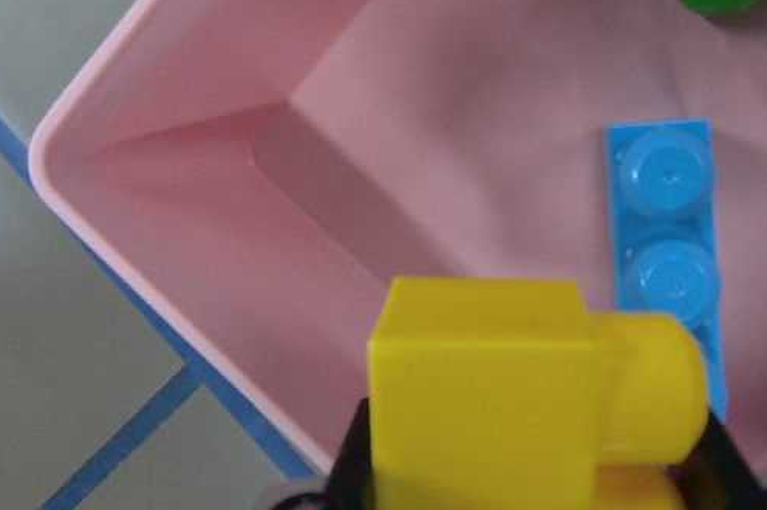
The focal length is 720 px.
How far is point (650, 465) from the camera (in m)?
0.136
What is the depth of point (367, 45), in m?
0.270
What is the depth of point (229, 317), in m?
0.192
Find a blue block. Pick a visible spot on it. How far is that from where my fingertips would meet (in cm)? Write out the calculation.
Where the fingertips would meet: pixel (537, 425), depth ≈ 16.0 cm
Blue block: pixel (661, 166), depth ≈ 20.0 cm
Forward = object depth - fingertip depth = 20.0 - 16.0 = 4.0 cm
Right of the fingertips ≈ 3.7 cm
Down from the fingertips ≈ -5.8 cm
Total distance = √(forward² + right² + down²) = √(4.0² + 3.7² + (-5.8)²) = 8.0 cm
